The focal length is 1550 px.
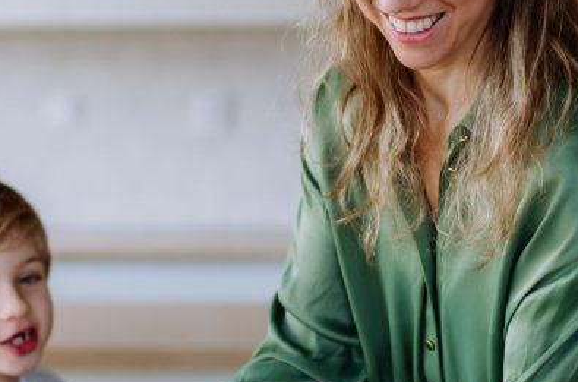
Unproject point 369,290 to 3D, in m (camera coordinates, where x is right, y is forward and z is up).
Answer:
(0.09, 1.81, -0.12)

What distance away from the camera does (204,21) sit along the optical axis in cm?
483

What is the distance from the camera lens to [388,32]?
1648 mm

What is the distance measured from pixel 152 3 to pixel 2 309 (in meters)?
2.79

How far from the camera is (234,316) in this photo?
304 centimetres

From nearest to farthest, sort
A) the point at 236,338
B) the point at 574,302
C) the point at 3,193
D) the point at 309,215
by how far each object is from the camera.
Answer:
the point at 574,302 → the point at 309,215 → the point at 3,193 → the point at 236,338

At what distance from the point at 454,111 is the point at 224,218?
139 inches

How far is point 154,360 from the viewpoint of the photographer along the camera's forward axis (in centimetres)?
291

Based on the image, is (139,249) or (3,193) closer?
(3,193)

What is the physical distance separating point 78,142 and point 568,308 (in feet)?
12.8

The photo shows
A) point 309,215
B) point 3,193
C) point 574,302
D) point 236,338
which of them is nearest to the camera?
point 574,302

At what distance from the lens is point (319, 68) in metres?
1.92

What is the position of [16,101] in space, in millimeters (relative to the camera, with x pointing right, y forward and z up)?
(-929, 5301, 304)

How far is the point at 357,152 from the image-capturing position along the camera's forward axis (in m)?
1.80

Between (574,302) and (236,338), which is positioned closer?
(574,302)

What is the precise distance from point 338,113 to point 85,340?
1.26 metres

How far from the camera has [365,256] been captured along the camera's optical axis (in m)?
1.80

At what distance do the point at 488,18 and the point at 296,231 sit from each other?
36 centimetres

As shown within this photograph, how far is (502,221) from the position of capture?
161 centimetres

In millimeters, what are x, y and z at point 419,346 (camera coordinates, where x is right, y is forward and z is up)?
(149, 1769, -178)

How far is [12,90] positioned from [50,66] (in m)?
0.16

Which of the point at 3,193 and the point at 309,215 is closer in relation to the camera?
the point at 309,215

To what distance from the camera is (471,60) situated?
1.74 m
